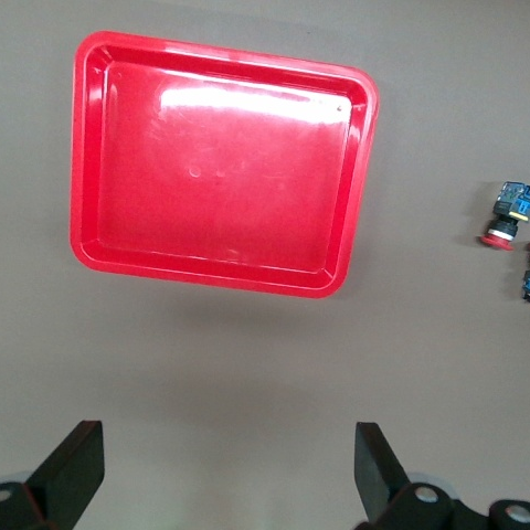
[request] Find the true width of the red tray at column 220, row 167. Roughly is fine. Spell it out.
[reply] thirty-three centimetres
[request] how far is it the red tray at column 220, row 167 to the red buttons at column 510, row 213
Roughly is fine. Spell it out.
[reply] thirty-five centimetres
